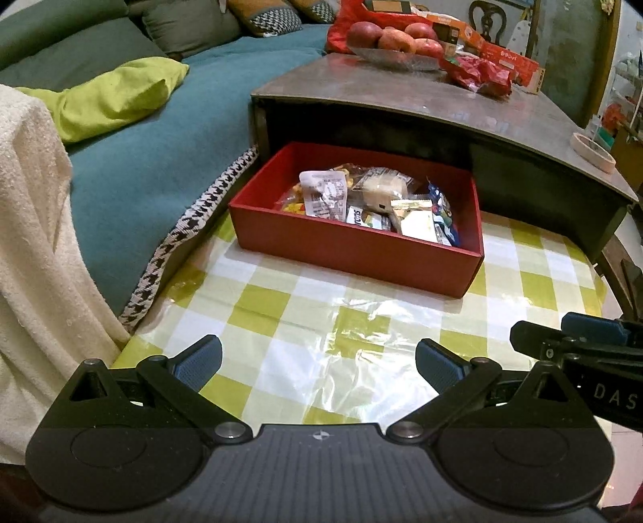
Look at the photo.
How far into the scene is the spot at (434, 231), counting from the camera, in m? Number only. 0.331
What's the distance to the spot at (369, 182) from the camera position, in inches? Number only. 14.8
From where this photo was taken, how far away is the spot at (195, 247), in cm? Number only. 38.1
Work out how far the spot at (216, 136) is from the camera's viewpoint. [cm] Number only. 35.4
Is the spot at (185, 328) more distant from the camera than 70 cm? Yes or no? No
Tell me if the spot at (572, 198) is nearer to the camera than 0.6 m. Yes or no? Yes
